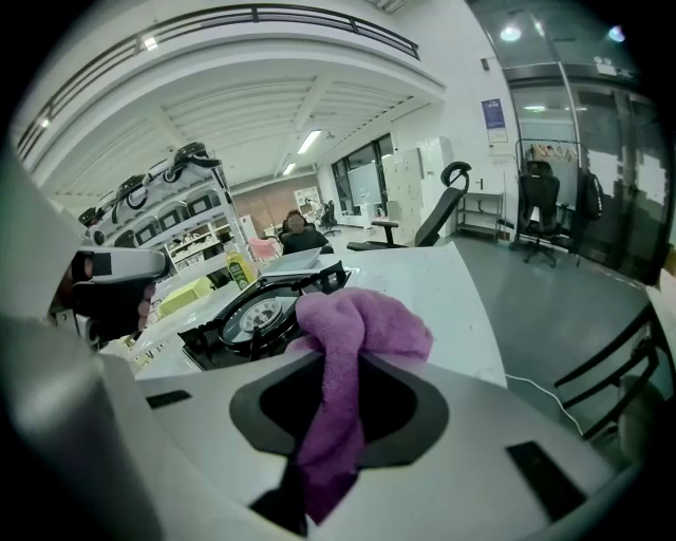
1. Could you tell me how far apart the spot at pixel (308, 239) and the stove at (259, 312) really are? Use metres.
1.78 m
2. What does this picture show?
It shows a wide-angle view from a gripper holding a purple cloth over a white table, in a bright workspace with office chairs and shelves.
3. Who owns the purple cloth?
I can't tell from the photo.
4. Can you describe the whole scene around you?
I'm in a large white room with a railed upper level, shelves on the left and tall glass doors on the right. In front of me is a white table with a purple cloth, a black gas burner and a yellow bottle on it. Further back, a person in dark clothes is sitting, and there are several office chairs around the room.
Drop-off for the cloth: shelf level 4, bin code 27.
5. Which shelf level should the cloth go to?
Shelf level 4.
